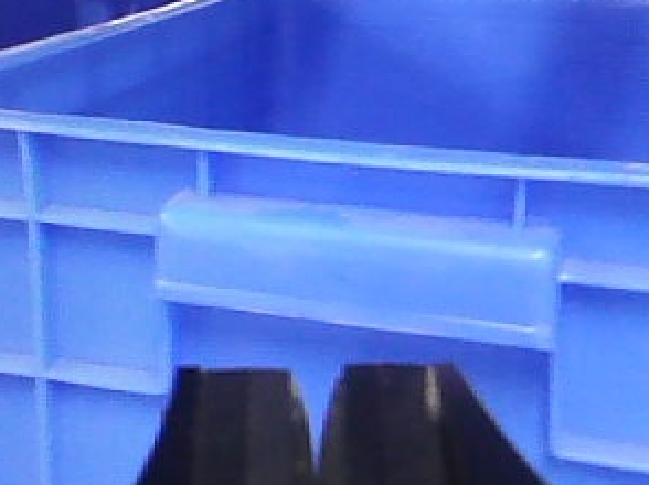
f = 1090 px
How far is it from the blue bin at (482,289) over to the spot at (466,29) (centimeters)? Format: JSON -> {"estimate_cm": 41.3}
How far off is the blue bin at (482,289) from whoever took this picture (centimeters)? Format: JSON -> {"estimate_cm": 26.5}
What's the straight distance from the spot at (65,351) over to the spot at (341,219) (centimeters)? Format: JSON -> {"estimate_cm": 10.4}
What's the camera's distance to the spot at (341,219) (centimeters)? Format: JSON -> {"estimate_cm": 27.3}
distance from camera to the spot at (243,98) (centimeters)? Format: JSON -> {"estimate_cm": 61.7}
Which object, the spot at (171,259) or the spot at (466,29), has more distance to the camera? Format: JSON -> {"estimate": "spot at (466,29)"}
